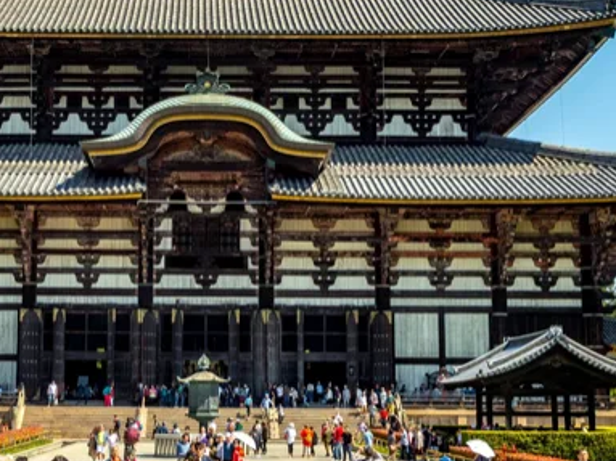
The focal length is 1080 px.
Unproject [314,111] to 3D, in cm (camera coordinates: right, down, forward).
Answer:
(25, -553, 5067)

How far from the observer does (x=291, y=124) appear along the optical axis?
5036 cm

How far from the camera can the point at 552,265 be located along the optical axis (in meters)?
47.8

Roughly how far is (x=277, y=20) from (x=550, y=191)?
1478 centimetres

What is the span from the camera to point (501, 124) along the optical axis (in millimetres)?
58236

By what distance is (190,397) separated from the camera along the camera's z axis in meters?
37.5

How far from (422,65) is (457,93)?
236cm

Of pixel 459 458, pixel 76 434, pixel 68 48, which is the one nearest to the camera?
pixel 459 458

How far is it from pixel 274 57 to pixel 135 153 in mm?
9215

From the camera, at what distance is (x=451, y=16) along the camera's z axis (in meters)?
50.3

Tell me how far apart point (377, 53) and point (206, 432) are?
2219 centimetres

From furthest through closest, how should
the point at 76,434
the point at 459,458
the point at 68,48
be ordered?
the point at 68,48 > the point at 76,434 > the point at 459,458

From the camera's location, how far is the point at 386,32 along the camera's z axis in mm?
47526

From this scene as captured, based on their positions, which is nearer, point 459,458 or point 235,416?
point 459,458

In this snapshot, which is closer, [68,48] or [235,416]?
[235,416]

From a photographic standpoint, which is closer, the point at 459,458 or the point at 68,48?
the point at 459,458

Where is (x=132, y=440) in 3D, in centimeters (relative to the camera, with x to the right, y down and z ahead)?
(-498, 601, 3021)

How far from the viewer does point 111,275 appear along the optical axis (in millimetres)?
45370

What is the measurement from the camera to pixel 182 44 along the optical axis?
48.1 m

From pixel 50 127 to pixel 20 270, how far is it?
761cm

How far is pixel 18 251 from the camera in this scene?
44458 mm

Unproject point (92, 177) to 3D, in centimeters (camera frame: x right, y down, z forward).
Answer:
(-895, -223, 4421)

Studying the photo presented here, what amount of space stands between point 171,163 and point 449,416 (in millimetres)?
15277
